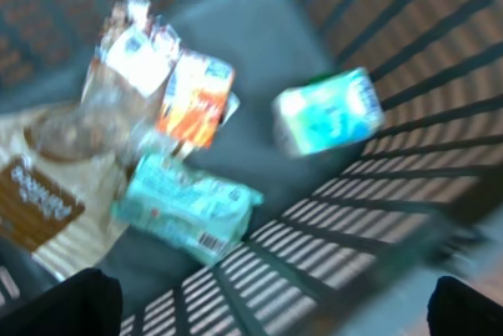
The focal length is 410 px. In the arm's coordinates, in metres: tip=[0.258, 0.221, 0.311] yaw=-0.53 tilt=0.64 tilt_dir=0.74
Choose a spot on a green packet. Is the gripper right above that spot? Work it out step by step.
Green packet: pixel (185, 205)
Going straight down, the gripper lands at: (202, 233)
Gap right in the image ≈ -0.016 m
Gap up in the image ≈ 0.024 m
Image right, in the arm's axes = (cos(yaw), sin(yaw)) = (cos(-0.53), sin(-0.53)) = (0.863, -0.506)
Image up, in the arm's axes = (-sin(yaw), cos(yaw)) = (0.506, 0.863)
Move = gap right × image right + gap up × image up = -0.016 × (0.863, -0.506) + 0.024 × (0.506, 0.863) = (-0.002, 0.029) m
Target = tip + move = (0.258, 0.221) + (-0.002, 0.029) = (0.256, 0.250) m
Distance to move = √((-0.002)² + 0.029²) = 0.029 m
Lined up (within 0.02 m)? 0.029 ≥ 0.02, so no
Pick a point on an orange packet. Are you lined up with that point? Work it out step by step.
Orange packet: pixel (201, 79)
Going straight down, the gripper lands at: (202, 233)
Gap right in the image ≈ -0.008 m
Gap up in the image ≈ 0.129 m
Image right, in the arm's axes = (cos(yaw), sin(yaw)) = (cos(-0.53), sin(-0.53)) = (0.863, -0.506)
Image up, in the arm's axes = (-sin(yaw), cos(yaw)) = (0.506, 0.863)
Move = gap right × image right + gap up × image up = -0.008 × (0.863, -0.506) + 0.129 × (0.506, 0.863) = (0.058, 0.115) m
Target = tip + move = (0.258, 0.221) + (0.058, 0.115) = (0.316, 0.336) m
Distance to move = √(0.058² + 0.115²) = 0.129 m
Lined up (within 0.02 m)? 0.129 ≥ 0.02, so no
